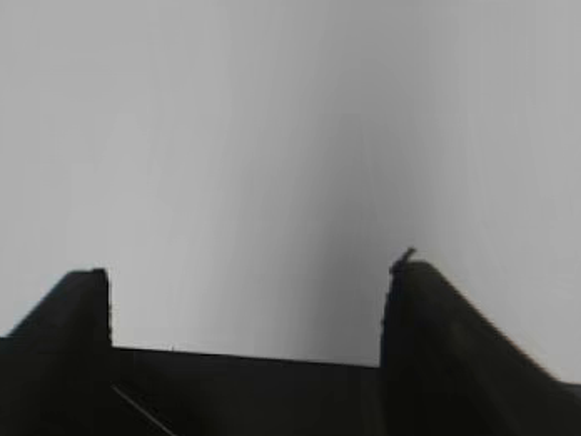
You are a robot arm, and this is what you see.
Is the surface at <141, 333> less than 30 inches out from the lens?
yes

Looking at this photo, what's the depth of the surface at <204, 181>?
13.7 inches

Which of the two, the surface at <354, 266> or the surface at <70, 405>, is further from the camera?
the surface at <354, 266>

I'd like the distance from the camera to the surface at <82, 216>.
13.6 inches

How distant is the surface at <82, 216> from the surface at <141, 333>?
2.2 inches

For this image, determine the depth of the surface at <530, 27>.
13.9 inches

